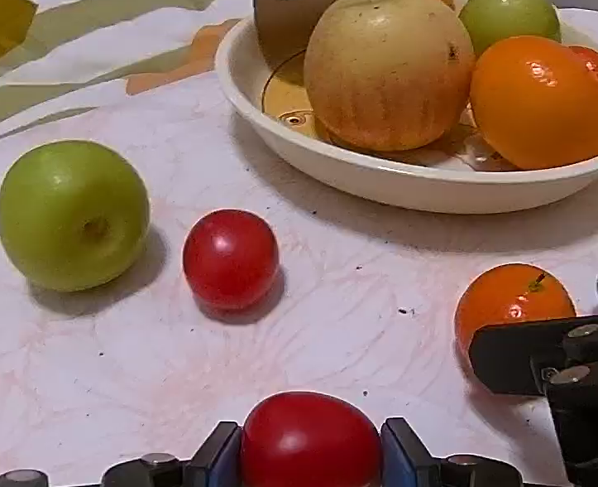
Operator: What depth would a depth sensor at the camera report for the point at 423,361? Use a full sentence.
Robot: Judging by eye, the point at 423,361 is 7.4 inches from the camera.
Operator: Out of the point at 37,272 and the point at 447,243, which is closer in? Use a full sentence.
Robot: The nearer to the camera, of the point at 37,272 and the point at 447,243, is the point at 37,272.
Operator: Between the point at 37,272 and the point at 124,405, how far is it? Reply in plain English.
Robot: Straight-line distance, the point at 124,405 to the point at 37,272: 2.1 inches.
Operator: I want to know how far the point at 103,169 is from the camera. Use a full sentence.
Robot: The distance from the camera to the point at 103,169 is 7.7 inches.
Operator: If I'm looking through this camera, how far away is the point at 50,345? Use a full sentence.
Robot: The distance from the camera to the point at 50,345 is 7.7 inches.
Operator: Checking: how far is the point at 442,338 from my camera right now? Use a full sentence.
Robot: The camera is separated from the point at 442,338 by 7.6 inches.
